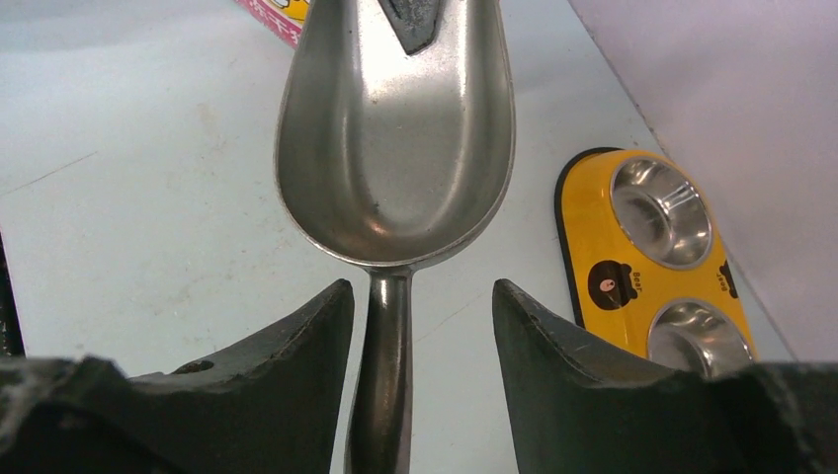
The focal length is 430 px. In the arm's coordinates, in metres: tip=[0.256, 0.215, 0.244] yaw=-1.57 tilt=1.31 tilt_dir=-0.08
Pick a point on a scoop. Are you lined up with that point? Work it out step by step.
Scoop: at (396, 130)
Spot straight below the gripper: (420, 288)
Gap right in the image ≈ -0.011 m
Gap up in the image ≈ 0.061 m
Image right, in the arm's axes = (cos(yaw), sin(yaw)) = (cos(-1.57), sin(-1.57)) = (0.001, -1.000)
Image up, in the arm's axes = (-sin(yaw), cos(yaw)) = (1.000, 0.001)
Move = gap right × image right + gap up × image up = -0.011 × (0.001, -1.000) + 0.061 × (1.000, 0.001) = (0.061, 0.011) m
New position = tip + move = (0.256, 0.215) + (0.061, 0.011) = (0.317, 0.226) m
Distance to move = √(0.061² + 0.011²) = 0.062 m
Lined up (within 0.02 m)? 0.062 ≥ 0.02, so no
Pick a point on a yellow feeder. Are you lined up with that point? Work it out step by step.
Yellow feeder: at (653, 288)
Spot straight below the gripper: (420, 288)
Gap right in the image ≈ 0.303 m
Gap up in the image ≈ 0.079 m
Image right, in the arm's axes = (cos(yaw), sin(yaw)) = (cos(-1.57), sin(-1.57)) = (0.001, -1.000)
Image up, in the arm's axes = (-sin(yaw), cos(yaw)) = (1.000, 0.001)
Move = gap right × image right + gap up × image up = 0.303 × (0.001, -1.000) + 0.079 × (1.000, 0.001) = (0.079, -0.303) m
New position = tip + move = (0.256, 0.215) + (0.079, -0.303) = (0.335, -0.088) m
Distance to move = √(0.079² + (-0.303)²) = 0.313 m
Lined up (within 0.02 m)? 0.313 ≥ 0.02, so no
